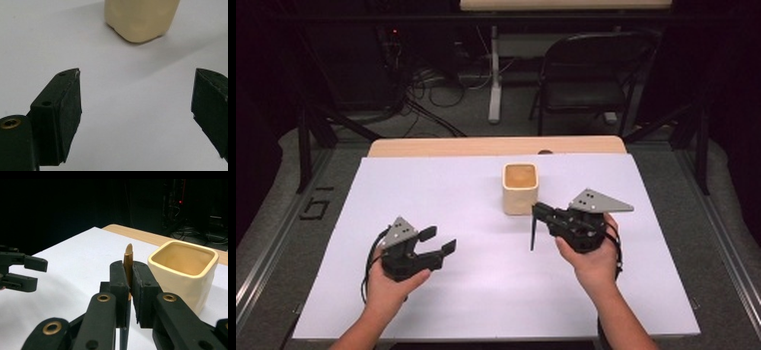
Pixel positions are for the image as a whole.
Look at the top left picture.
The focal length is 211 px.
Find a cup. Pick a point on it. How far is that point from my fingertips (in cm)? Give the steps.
Where the fingertips would meet: pixel (141, 97), depth ≈ 11.4 cm
Cup: pixel (143, 1), depth ≈ 24.8 cm
Ahead = object depth - fingertip depth = 24.8 - 11.4 = 13.4 cm
Right of the fingertips ≈ 1.4 cm
Down from the fingertips ≈ -10.6 cm
Distance = sqrt(ahead^2 + right^2 + down^2) = sqrt(13.4^2 + 1.4^2 + (-10.6)^2) = 17.1 cm
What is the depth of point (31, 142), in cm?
6.2
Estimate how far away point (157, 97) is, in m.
0.240
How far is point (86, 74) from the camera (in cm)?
24.8
